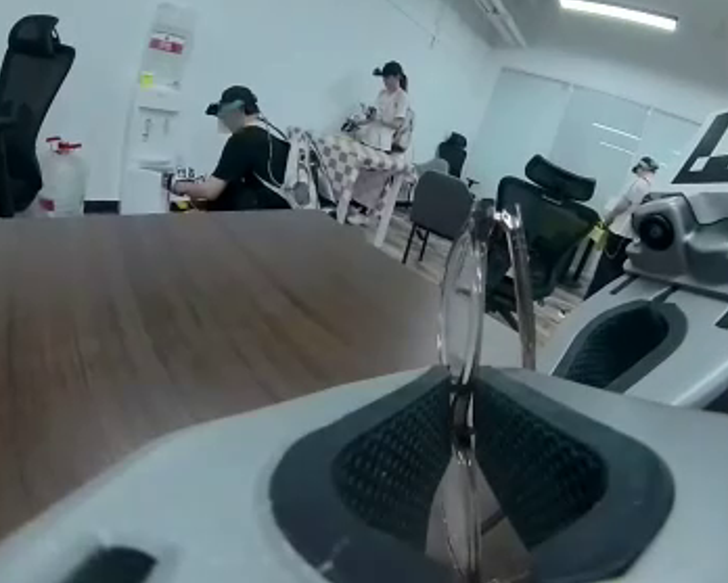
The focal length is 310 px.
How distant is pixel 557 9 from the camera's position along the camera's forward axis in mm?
2464

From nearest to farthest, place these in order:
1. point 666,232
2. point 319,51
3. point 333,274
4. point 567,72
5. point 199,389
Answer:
point 666,232 < point 199,389 < point 333,274 < point 319,51 < point 567,72

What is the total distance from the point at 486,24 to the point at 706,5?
8.842 ft

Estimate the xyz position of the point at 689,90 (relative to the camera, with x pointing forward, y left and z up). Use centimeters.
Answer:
(184.9, -358.5, 212.2)

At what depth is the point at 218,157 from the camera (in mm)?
2073

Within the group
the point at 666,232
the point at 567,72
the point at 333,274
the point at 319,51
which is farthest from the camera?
the point at 567,72

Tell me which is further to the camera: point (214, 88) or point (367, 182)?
point (367, 182)

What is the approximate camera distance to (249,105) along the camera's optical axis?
1332mm

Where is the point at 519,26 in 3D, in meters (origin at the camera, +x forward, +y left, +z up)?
(2.859, -1.886, 3.470)

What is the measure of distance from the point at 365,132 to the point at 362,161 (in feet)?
2.840

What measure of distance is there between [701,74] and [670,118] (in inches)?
28.09

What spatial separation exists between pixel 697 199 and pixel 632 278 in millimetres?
56

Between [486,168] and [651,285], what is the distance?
4223 mm

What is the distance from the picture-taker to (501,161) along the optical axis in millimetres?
3591

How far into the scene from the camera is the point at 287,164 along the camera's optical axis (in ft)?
4.603

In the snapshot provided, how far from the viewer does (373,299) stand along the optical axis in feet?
1.671

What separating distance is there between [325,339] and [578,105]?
4160 millimetres

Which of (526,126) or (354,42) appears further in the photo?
(526,126)

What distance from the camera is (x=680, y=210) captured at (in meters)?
0.089

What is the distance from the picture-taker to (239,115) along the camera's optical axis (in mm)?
1344

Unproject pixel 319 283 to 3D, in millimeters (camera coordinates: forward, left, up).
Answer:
(511, 70, 12)

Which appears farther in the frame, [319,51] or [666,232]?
[319,51]

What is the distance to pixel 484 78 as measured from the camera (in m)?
3.411
